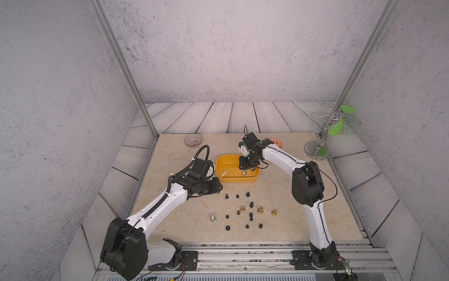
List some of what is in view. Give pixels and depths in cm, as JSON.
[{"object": "aluminium rail frame", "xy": [358, 261], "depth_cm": 75.8}, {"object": "green cup on stand", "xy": [334, 130], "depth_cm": 101.8}, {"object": "small clear glass bowl", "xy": [193, 140], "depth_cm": 118.3}]
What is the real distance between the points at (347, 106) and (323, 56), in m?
0.319
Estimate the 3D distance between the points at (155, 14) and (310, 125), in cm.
107.2
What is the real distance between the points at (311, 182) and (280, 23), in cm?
68.8
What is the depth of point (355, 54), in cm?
86.7
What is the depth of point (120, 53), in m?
0.848
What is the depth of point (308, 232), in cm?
82.7
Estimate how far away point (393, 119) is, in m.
0.734
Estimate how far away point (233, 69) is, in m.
0.936
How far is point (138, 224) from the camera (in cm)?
43.1
